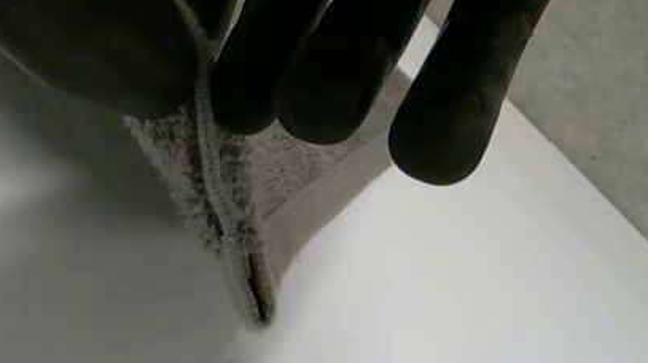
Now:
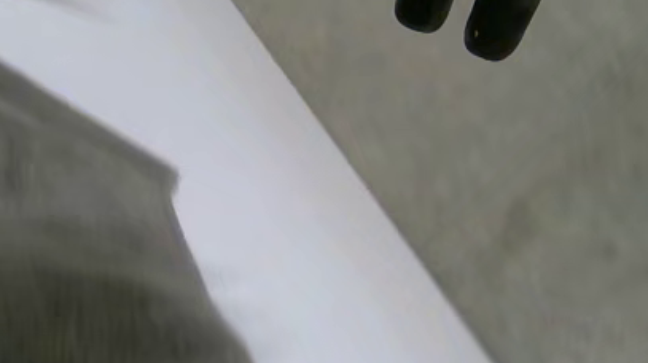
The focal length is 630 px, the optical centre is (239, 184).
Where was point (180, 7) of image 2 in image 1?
out of view
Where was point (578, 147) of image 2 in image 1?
out of view
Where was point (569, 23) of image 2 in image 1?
out of view
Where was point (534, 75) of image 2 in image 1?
out of view
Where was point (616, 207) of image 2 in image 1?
out of view
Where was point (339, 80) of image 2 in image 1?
out of view
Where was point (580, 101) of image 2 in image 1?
out of view
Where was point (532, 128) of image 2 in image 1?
out of view
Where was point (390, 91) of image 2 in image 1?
out of view
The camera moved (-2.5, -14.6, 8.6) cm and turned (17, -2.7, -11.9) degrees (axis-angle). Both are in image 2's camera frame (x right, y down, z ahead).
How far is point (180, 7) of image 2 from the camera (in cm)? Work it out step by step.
In image 1: out of view, so can't triangulate
Depth ≈ 68.5 cm
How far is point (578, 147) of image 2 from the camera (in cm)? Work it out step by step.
In image 1: out of view, so can't triangulate
Depth ≈ 59.6 cm
